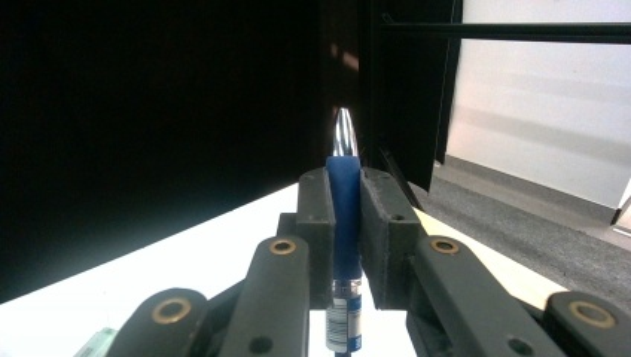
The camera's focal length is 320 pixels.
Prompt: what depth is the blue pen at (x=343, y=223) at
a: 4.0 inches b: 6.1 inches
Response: a

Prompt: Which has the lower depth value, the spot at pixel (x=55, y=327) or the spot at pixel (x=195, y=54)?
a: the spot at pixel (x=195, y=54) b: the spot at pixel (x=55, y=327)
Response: b

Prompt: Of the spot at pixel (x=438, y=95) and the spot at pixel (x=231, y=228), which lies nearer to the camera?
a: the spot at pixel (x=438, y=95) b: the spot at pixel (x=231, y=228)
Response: b

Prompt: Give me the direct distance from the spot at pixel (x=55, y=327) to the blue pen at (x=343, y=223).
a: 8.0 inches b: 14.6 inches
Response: b

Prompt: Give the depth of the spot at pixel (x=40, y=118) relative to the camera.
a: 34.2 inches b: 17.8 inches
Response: a

